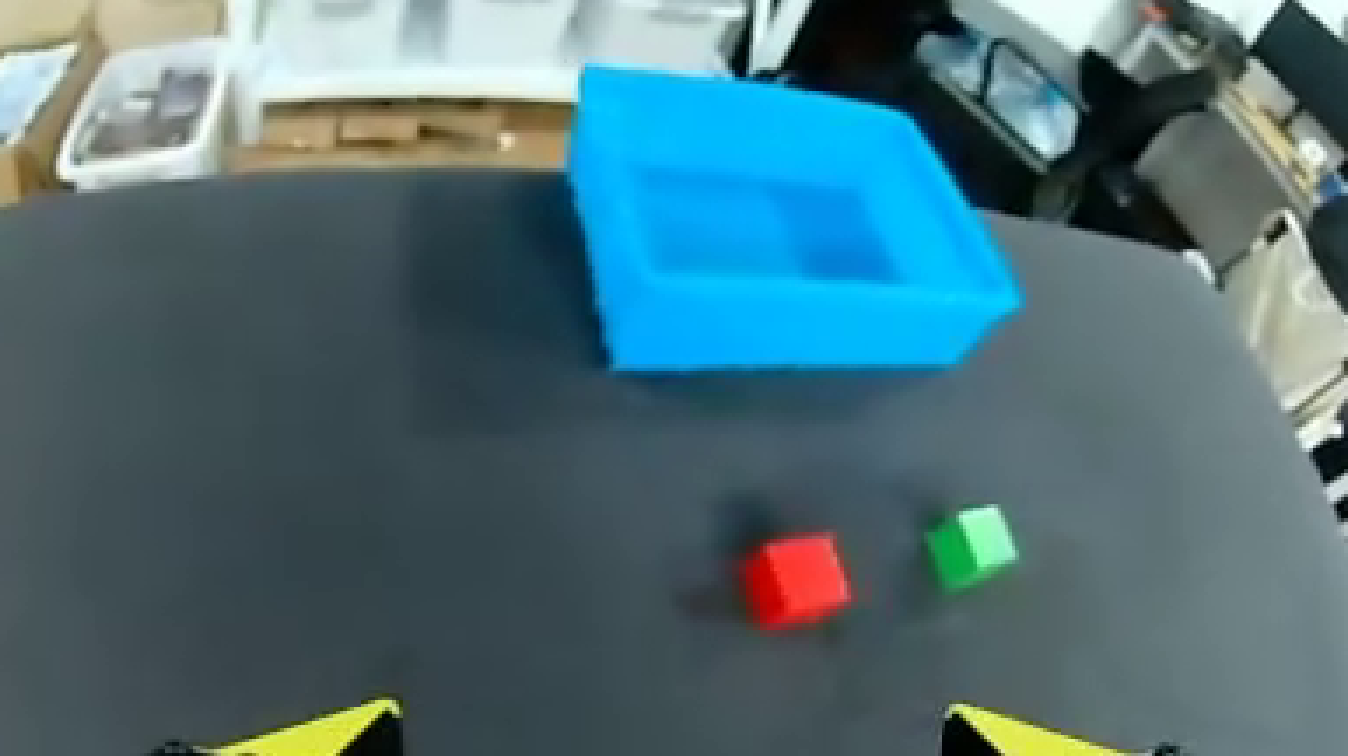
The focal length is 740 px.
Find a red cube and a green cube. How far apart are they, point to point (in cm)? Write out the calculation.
Red cube: at (793, 582), depth ≈ 29.3 cm
Green cube: at (971, 547), depth ≈ 33.2 cm
Difference in the image plane ≈ 9.5 cm
Depth difference = 33.2 - 29.3 = 3.9 cm
Distance = sqrt(difference in the image plane^2 + depth difference^2) = sqrt(9.5^2 + 3.9^2) = 10.3 cm
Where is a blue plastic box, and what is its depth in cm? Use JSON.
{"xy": [768, 225], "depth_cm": 44.3}
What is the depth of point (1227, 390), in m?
0.572
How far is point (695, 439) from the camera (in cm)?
34.8
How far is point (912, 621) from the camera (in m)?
0.334
